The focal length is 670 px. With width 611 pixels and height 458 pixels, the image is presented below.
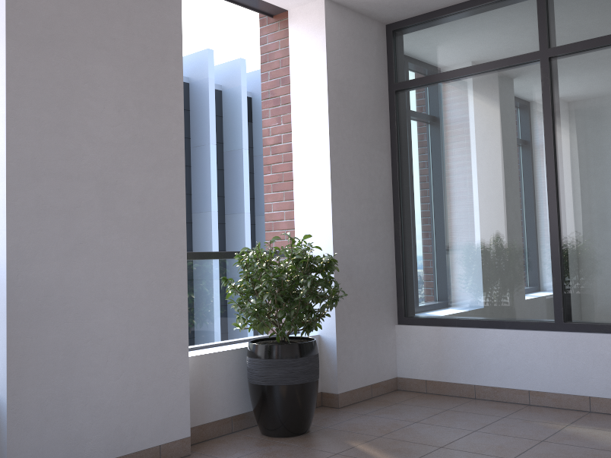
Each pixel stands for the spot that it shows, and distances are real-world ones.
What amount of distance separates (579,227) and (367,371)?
5.89ft

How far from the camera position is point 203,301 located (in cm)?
424

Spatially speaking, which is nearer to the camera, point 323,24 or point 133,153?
point 133,153

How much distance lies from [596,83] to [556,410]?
2148mm

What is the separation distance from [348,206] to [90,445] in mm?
2430

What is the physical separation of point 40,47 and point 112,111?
0.45m

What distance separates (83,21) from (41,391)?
5.79 feet

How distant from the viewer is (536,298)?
459cm

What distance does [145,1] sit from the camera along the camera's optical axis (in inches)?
142

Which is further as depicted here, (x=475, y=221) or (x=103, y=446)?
(x=475, y=221)

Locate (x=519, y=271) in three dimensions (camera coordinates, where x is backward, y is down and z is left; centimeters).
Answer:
(-467, 30, -149)

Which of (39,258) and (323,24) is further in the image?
(323,24)

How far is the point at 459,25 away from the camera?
499cm

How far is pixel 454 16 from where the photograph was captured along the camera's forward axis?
16.5 ft

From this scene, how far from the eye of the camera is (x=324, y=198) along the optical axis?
15.6 ft

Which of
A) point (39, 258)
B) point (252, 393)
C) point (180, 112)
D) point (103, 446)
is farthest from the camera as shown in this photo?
point (252, 393)

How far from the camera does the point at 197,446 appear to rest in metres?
3.83

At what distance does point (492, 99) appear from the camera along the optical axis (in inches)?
189

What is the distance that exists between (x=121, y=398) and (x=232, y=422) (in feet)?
3.11

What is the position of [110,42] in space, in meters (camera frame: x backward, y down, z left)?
(-3.42, -0.95, 0.99)

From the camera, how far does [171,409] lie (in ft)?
11.8

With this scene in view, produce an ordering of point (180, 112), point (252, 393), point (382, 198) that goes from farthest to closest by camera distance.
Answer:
point (382, 198) > point (252, 393) > point (180, 112)

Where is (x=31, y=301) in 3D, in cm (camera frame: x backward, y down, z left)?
(-304, 32, 122)
